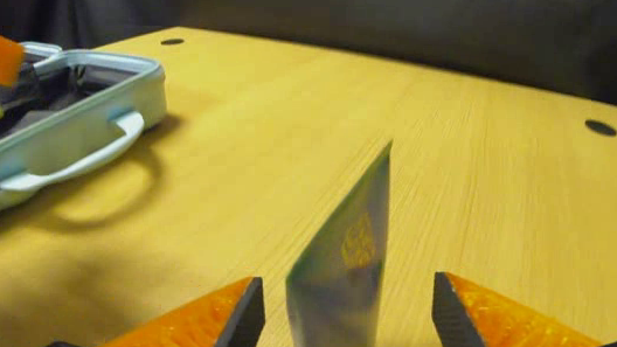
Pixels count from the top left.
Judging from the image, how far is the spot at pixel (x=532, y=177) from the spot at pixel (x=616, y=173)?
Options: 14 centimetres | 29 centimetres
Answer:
14 centimetres
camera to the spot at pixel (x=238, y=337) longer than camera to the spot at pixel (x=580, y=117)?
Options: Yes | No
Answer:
No
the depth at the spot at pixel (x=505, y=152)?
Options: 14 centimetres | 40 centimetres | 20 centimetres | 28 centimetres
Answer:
40 centimetres
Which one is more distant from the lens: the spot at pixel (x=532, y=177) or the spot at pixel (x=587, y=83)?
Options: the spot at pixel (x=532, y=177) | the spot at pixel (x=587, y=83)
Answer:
the spot at pixel (x=587, y=83)
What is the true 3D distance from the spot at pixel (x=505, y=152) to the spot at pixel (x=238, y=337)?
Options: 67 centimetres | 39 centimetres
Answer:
39 centimetres
